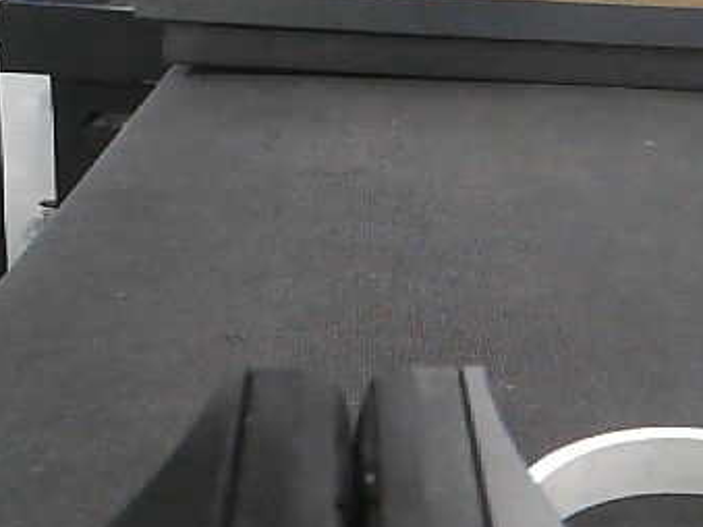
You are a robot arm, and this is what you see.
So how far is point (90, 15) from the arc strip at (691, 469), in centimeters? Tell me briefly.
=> My estimate is 109.1 centimetres.
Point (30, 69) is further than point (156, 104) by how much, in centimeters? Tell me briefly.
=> I'd say 47.3 centimetres.
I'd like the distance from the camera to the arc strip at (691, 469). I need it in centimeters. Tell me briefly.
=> The camera is 38.9 centimetres from the arc strip at (691, 469).
